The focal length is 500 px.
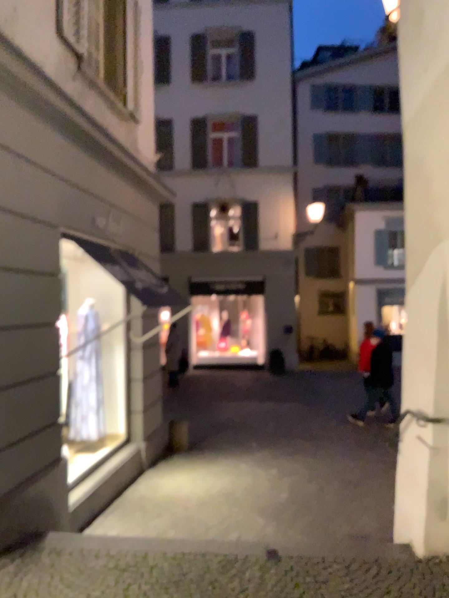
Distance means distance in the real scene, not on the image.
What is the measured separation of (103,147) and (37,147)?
117 centimetres

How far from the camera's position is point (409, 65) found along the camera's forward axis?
3625mm

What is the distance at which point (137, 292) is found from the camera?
476 cm

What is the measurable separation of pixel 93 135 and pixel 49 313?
1801mm

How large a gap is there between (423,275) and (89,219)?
309 cm

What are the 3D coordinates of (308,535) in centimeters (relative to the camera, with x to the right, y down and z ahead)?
(75, 214, 444)

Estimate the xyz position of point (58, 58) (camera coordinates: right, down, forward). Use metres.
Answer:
(-1.47, -2.09, 4.50)

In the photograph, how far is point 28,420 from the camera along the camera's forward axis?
371 cm

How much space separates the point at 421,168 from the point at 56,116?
9.28 feet

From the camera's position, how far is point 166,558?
3279mm

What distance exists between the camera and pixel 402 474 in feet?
10.9

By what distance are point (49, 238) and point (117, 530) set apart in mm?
2763

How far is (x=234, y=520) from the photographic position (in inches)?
189

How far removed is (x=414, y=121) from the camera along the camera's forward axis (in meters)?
3.49

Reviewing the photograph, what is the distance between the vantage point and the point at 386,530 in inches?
156

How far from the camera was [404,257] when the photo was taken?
3.68 meters

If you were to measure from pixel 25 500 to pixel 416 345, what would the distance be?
2985 millimetres

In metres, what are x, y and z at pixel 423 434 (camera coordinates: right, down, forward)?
(1.25, 0.89, 3.16)
